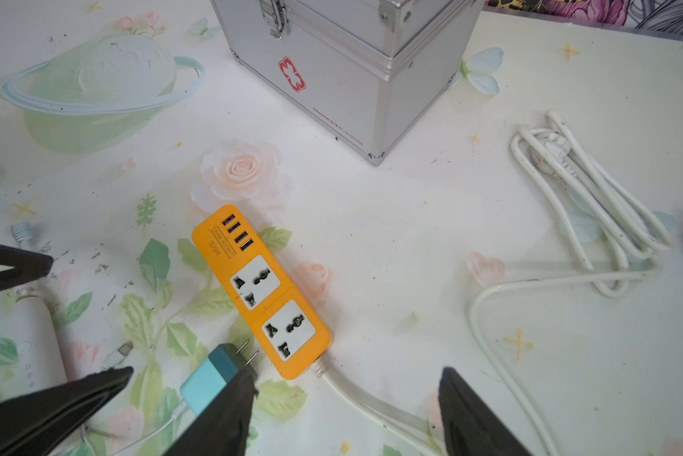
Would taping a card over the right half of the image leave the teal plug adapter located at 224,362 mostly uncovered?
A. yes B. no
A

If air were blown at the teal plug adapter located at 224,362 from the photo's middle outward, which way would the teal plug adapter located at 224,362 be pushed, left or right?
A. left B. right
A

